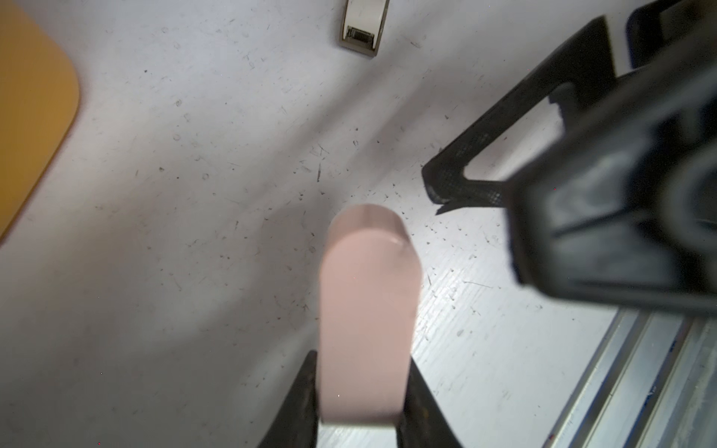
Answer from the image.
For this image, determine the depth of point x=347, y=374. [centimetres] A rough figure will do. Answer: 7 centimetres
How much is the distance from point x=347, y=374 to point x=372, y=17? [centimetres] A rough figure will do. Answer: 18 centimetres
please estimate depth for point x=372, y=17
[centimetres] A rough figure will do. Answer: 16 centimetres
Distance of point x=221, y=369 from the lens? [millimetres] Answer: 134 millimetres
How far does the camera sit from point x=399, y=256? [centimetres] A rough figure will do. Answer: 6 centimetres
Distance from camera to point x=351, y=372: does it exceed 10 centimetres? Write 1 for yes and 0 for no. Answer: 0
